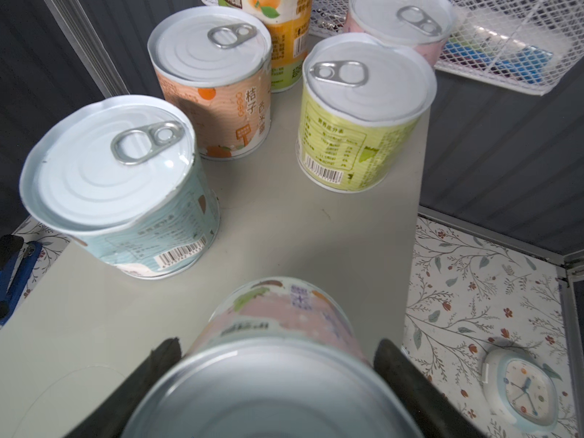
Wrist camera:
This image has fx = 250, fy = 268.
The straight-line distance between the green can near (365, 102) and the orange can near (209, 49) is 9.9 centimetres.
Measured from the camera, the closer of the green can near (365, 102) and the light blue can near (111, 181) is the light blue can.
The actual distance between the back pink can near (406, 23) and the light blue can near (111, 181) is close to 20.4 centimetres.
Looking through the camera, the surface at (35, 315) is about 13.2 centimetres away.
By my estimate, the back pink can near (406, 23) is 17.0 centimetres from the camera.
Of the orange can near (209, 49) and the surface at (454, 19), the camera is farther from the surface at (454, 19).
Comparing the surface at (34, 88) with the surface at (544, 148), the object at greater depth is the surface at (34, 88).
